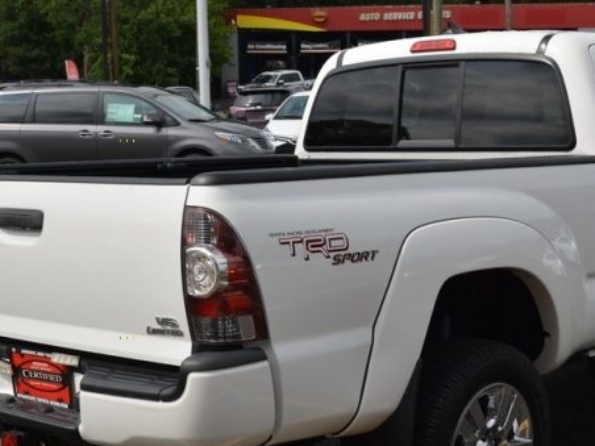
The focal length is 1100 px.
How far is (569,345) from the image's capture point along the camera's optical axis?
4.32 metres

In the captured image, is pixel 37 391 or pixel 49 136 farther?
pixel 49 136

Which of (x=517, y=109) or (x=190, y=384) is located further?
(x=517, y=109)

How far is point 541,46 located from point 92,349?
2461 millimetres

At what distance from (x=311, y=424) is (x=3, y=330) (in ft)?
3.86

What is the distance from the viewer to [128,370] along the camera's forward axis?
345cm

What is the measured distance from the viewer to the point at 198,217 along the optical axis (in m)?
3.21

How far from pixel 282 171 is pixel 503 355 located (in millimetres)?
1168

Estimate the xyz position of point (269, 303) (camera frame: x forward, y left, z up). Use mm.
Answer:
(3249, 83, -238)

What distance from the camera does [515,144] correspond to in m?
4.92

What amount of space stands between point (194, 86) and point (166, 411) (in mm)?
51726

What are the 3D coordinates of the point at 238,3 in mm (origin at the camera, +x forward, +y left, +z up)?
(73792, 3830, 14529)

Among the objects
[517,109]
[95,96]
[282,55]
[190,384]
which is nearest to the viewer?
[190,384]

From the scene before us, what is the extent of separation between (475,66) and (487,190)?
125cm

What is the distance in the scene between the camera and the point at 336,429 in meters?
3.48

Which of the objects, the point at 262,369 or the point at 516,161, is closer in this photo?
the point at 262,369

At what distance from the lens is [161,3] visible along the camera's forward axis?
49.4 m

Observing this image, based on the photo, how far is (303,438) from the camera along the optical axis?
3.50 metres

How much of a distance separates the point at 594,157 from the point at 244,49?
55.0 metres

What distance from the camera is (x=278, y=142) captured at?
18044mm

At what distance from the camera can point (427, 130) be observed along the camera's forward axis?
529 centimetres

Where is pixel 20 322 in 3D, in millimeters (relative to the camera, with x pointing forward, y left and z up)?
(3790, 937, -341)

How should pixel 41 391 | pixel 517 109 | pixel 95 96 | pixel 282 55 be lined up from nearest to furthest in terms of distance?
pixel 41 391
pixel 517 109
pixel 95 96
pixel 282 55
